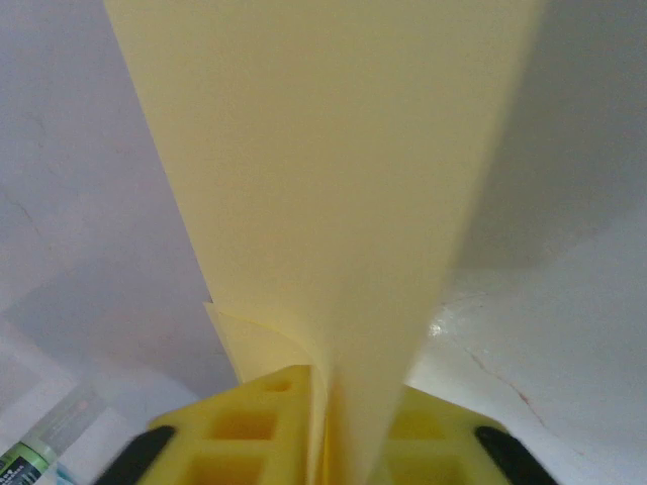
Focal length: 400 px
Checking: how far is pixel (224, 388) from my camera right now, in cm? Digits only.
17.4

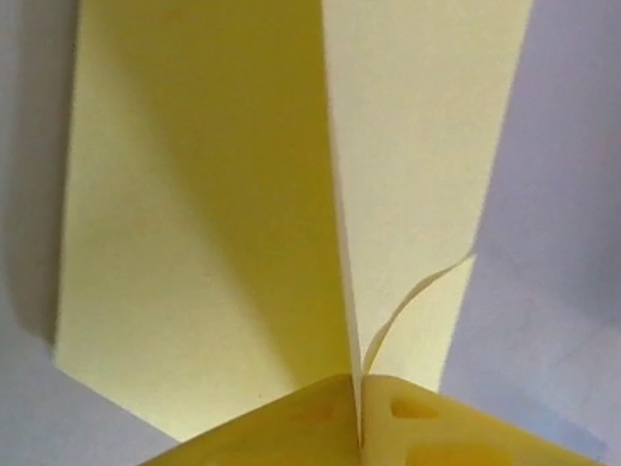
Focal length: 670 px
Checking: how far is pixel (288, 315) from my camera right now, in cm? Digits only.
12.3

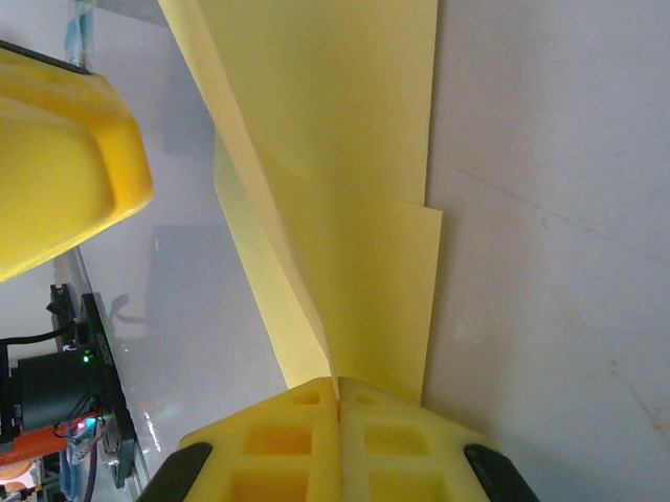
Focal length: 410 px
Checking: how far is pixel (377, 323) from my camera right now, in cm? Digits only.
9.2

